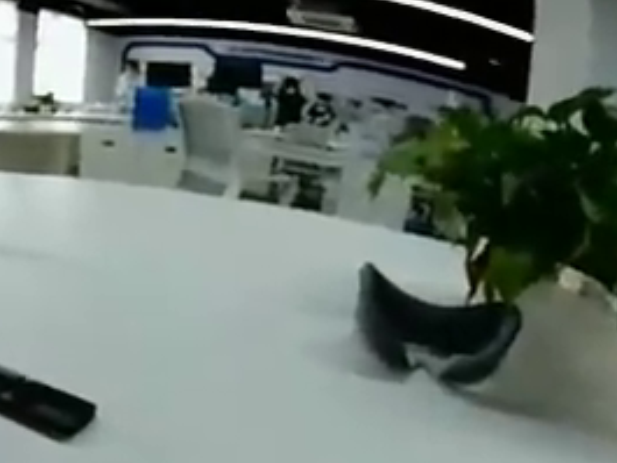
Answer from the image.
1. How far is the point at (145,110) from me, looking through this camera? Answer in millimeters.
3390 mm
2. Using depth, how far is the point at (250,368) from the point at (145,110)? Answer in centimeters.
333.4 cm
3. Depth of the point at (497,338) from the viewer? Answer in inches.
17.3 in
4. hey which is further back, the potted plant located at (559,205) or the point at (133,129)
the point at (133,129)
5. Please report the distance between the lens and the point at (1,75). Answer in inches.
173.4 in
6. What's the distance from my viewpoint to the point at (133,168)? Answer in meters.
2.609 m
